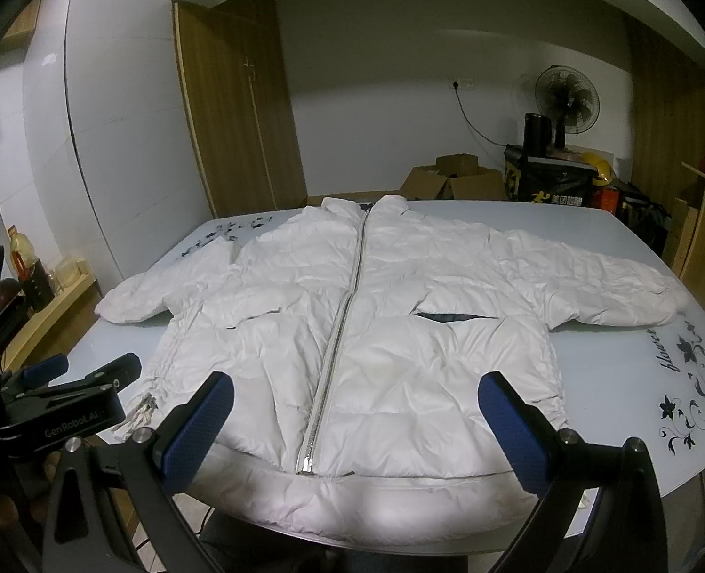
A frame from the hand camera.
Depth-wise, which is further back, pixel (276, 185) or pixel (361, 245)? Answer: pixel (276, 185)
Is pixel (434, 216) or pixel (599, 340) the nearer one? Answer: pixel (599, 340)
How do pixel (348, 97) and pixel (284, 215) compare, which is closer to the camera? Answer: pixel (284, 215)
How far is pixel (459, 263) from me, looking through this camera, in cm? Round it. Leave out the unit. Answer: 44
